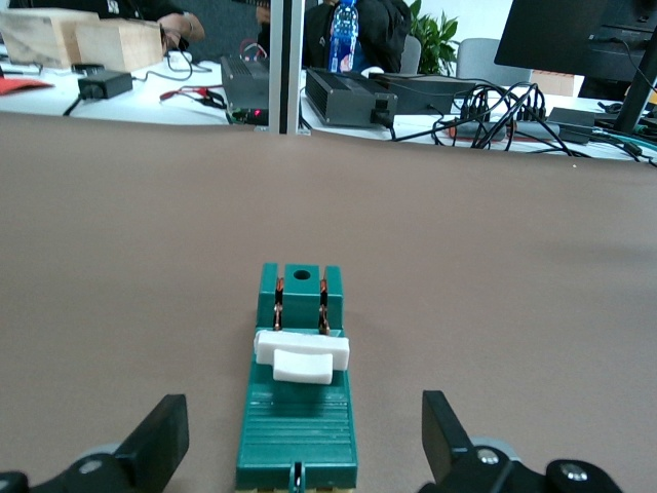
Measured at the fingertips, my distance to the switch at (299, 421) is 0.6 in.
